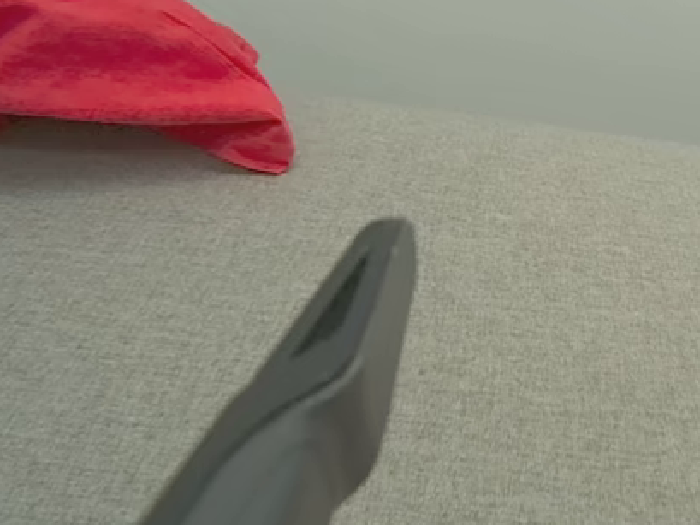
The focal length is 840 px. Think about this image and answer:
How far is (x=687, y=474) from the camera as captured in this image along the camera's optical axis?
23.8 cm

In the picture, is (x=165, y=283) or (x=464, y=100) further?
(x=464, y=100)

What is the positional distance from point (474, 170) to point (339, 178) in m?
0.064

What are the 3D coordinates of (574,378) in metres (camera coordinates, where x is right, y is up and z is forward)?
(0.073, -0.039, 0.270)

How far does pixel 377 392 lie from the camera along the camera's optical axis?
0.089 metres

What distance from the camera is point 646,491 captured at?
0.234m

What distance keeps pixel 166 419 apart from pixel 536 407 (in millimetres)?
109

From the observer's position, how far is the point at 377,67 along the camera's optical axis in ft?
2.473

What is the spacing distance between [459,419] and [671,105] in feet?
1.822

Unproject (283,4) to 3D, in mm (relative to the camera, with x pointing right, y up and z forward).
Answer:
(-57, 225, 741)

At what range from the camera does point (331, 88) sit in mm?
774

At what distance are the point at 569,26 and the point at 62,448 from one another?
1.879ft

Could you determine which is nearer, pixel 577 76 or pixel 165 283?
pixel 165 283

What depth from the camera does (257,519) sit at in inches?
2.83

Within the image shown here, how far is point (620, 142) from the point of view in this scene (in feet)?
1.397

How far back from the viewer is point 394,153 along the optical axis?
39.8 centimetres

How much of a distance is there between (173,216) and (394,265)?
0.855 ft

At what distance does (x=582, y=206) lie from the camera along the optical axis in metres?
0.362

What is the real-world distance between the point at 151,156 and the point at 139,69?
0.050 metres

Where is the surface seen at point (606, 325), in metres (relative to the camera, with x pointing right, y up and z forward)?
(0.091, -0.023, 0.291)
